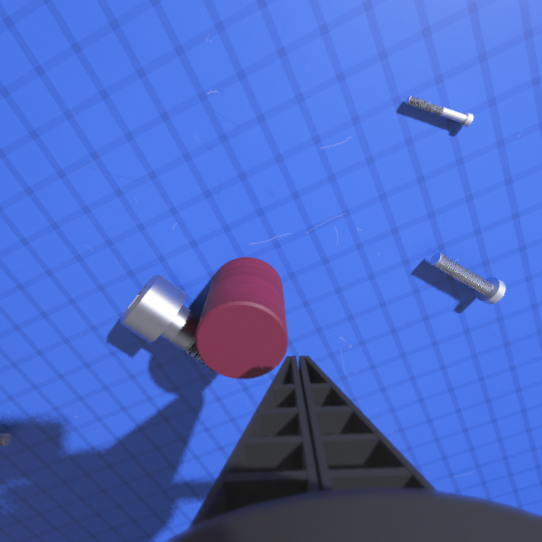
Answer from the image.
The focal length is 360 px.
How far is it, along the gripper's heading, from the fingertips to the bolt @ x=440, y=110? ~4.8 cm
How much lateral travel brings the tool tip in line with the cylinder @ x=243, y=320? left: 1.7 cm
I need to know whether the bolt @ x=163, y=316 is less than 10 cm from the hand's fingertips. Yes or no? yes
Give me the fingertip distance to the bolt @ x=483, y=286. ~9.4 cm
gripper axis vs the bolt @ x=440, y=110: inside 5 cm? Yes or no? no
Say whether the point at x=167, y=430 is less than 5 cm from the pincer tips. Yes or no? no
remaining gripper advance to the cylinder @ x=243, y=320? ~1.3 cm
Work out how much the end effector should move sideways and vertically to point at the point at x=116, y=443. left: 9.0 cm / down: 9.1 cm
